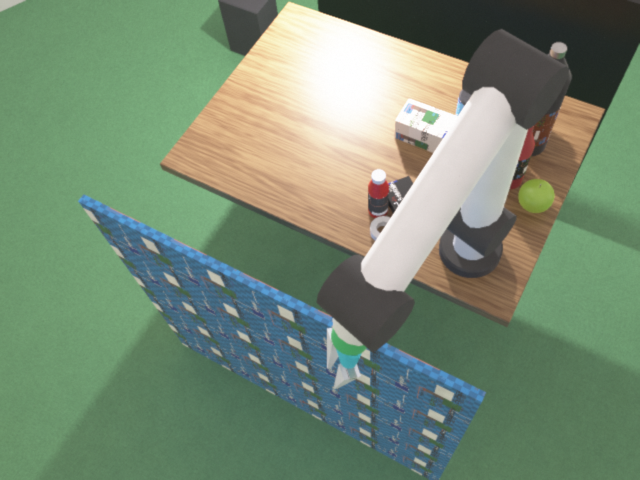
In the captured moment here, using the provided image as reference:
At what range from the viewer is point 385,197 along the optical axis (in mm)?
1443

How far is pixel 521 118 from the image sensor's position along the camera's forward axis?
931 millimetres

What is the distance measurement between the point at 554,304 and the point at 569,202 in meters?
0.42

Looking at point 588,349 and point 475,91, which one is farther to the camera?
point 588,349

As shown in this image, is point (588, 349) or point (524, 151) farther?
point (588, 349)

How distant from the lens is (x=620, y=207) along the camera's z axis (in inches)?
93.34

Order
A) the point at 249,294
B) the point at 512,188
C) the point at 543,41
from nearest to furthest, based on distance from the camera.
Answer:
the point at 249,294, the point at 512,188, the point at 543,41

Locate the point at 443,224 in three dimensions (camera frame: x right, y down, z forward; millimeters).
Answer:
(184, -23, 968)

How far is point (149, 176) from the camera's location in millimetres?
2587

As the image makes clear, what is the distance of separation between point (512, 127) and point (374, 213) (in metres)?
0.57

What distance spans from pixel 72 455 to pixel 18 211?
101.0 centimetres

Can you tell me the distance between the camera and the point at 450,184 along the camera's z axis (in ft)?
3.12

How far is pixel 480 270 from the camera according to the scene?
1394 mm

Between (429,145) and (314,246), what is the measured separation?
890 mm

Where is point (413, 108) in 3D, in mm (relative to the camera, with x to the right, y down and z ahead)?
(227, -320, 1578)

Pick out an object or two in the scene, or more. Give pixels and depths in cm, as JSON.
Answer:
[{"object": "box", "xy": [422, 125], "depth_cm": 155.1}]

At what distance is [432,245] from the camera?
98.0cm

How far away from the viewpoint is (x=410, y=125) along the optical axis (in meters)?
1.55
